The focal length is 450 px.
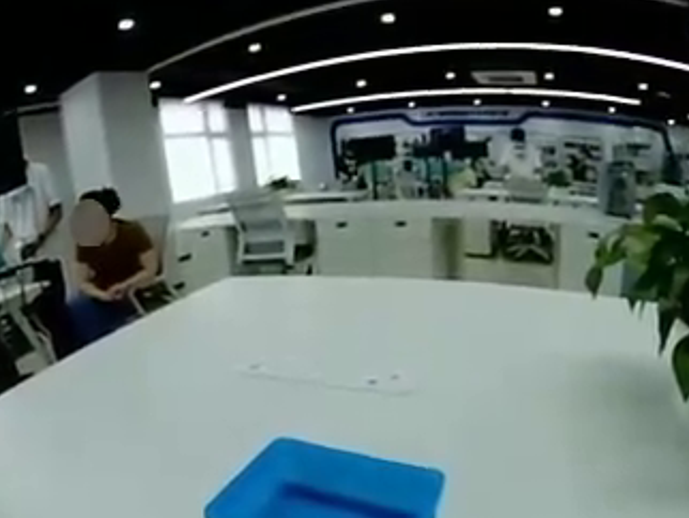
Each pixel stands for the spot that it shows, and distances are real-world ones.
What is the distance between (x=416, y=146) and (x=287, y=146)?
1.761 metres

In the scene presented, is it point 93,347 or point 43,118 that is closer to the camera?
point 93,347

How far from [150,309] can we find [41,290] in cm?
62.0

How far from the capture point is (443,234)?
113.09 inches

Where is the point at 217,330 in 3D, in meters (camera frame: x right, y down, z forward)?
(-0.257, 0.141, 0.882)

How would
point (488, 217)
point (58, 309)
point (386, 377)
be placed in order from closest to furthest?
1. point (386, 377)
2. point (58, 309)
3. point (488, 217)

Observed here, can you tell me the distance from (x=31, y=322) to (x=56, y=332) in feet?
0.523

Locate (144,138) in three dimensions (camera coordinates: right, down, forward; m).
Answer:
(-1.909, -1.303, 4.104)

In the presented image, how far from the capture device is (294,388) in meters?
0.616

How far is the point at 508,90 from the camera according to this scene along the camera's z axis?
497.0 cm

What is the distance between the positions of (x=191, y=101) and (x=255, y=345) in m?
5.257

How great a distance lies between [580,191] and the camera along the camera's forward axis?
14.386 ft

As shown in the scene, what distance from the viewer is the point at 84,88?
142.07 inches

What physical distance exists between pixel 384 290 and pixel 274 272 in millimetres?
2095

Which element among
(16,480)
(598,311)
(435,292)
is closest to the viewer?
(16,480)

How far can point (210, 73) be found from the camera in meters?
4.716

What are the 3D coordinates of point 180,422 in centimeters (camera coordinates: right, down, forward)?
(-21.6, 21.0, 53.8)

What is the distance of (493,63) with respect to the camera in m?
4.626

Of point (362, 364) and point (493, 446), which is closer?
point (493, 446)

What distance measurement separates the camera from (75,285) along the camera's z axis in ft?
6.817

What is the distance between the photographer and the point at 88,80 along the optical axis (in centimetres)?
357.1

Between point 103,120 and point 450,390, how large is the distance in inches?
162.38
